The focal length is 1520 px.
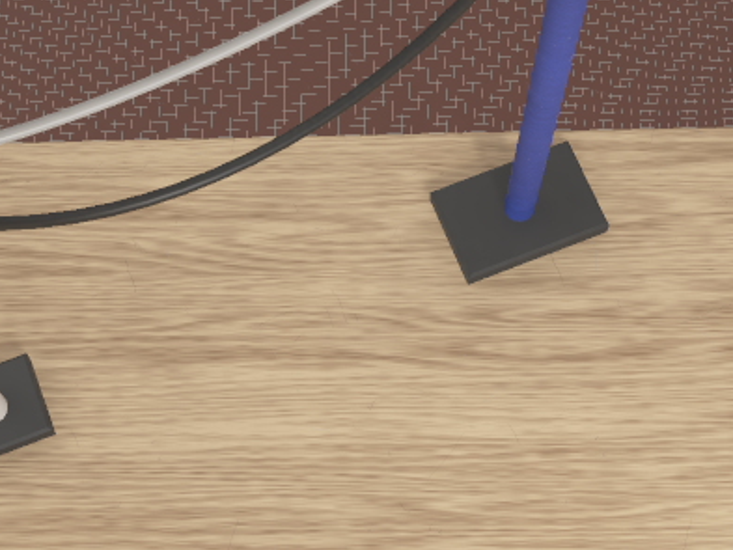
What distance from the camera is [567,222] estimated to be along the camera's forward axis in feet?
3.049

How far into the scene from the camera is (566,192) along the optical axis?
3.070 feet

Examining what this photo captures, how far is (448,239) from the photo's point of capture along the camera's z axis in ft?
3.074

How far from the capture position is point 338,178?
0.957 metres

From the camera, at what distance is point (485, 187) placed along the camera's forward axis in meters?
0.938

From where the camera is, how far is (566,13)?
0.693 m

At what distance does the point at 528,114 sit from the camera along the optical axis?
2.621ft

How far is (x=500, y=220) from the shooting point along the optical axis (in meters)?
0.930

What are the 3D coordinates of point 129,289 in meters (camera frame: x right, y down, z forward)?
(-0.147, 0.009, 0.933)

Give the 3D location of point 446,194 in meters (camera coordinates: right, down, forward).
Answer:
(0.049, -0.049, 0.936)

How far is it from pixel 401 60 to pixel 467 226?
25.8 cm

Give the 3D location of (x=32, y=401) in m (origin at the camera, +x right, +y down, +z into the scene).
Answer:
(-0.199, 0.076, 0.894)

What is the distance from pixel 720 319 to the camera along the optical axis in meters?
0.924
